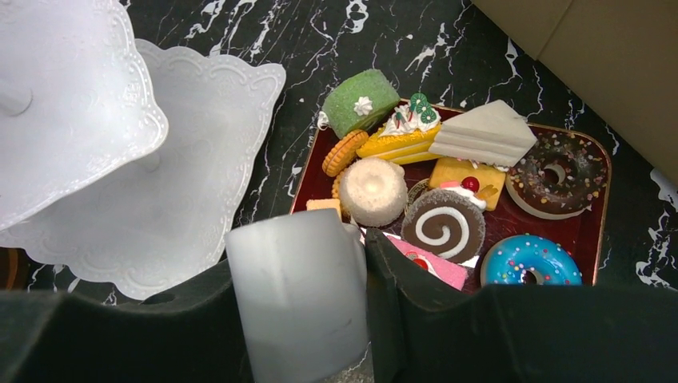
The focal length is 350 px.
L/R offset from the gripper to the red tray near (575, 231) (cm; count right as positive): +19.6
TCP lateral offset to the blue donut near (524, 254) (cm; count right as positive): +14.2
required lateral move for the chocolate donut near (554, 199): right
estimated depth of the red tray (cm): 27.4
